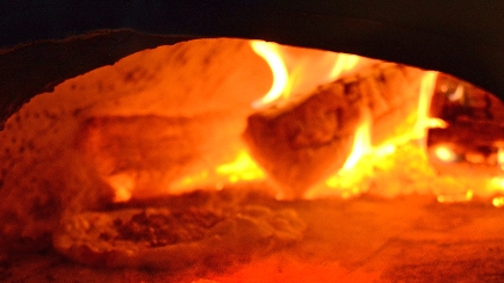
depth of the burning log @ x=331, y=123
Options: 4.1 feet | 8.4 feet
4.1 feet
